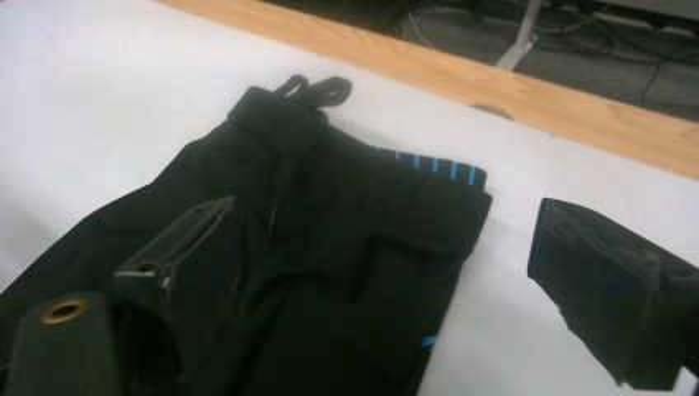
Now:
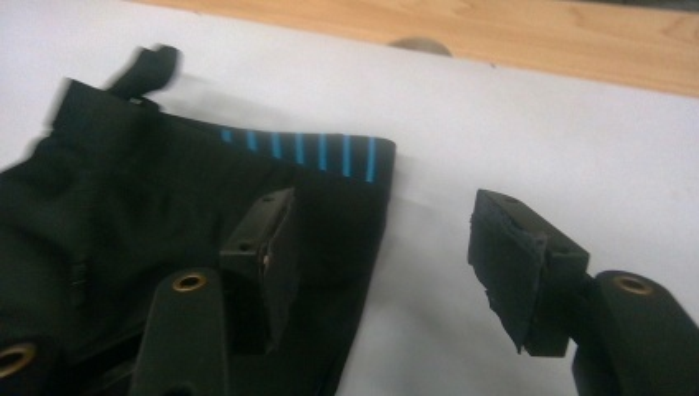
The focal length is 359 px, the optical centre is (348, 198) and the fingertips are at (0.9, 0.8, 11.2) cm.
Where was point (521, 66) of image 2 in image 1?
[573, 139]
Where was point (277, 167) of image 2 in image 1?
[416, 170]
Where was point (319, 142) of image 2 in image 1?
[432, 163]
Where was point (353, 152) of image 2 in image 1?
[458, 174]
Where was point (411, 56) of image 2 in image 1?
[489, 117]
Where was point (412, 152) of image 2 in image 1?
[493, 184]
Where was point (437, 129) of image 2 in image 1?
[511, 172]
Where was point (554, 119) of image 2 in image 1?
[599, 180]
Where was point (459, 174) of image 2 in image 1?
[529, 205]
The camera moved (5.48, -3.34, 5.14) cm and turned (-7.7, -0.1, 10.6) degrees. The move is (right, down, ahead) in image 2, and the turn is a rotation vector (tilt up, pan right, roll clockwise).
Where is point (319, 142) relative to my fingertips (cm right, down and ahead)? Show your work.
In image 1: (432, 163)
Lens distortion: small
With the camera's turn undone = (432, 163) rotated by (7.7, 0.1, -10.6) degrees = (422, 98)
Shift in x = 422 - 319 = 103 px
Pixels from centre = 422 - 348 = 74 px
Depth = (focal length · move right - pixels from centre · move ahead) / shift = (359 · 5.48 - 74 · 5.14) / 103 = (1967.32 - 380.36) / 103 = 1586.96 / 103 = 15.4 cm
Right of the camera = (x - centre x) · depth / focal length = (319 - 348) · 15.4 / 359 = -1.2 cm
Down from the camera = (y - centre y) · depth / focal length = (142 - 198) · 15.4 / 359 = -2.4 cm
Offset = (right, down, depth) - fingertips = (-1.2, -2.4, 15.4) - (0.9, 0.8, 11.2) = (-2.1, -3.2, 4.2) cm
If I closed now, would that point be between the fingertips? no
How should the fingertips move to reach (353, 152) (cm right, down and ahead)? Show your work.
In image 1: (458, 174)
Lens distortion: small
With the camera's turn undone = (458, 174) rotated by (7.7, 0.1, -10.6) degrees = (450, 105)
Shift in x = 450 - 353 = 97 px
Pixels from centre = 450 - 348 = 102 px
Depth = (focal length · move right - pixels from centre · move ahead) / shift = (359 · 5.48 - 102 · 5.14) / 97 = (1967.32 - 524.28) / 97 = 1443.04 / 97 = 14.9 cm
Right of the camera = (x - centre x) · depth / focal length = (353 - 348) · 14.9 / 359 = 0.2 cm
Down from the camera = (y - centre y) · depth / focal length = (152 - 198) · 14.9 / 359 = -1.9 cm
Offset = (right, down, depth) - fingertips = (0.2, -1.9, 14.9) - (0.9, 0.8, 11.2) = (-0.7, -2.7, 3.7) cm
If I closed now, would that point be between the fingertips? no
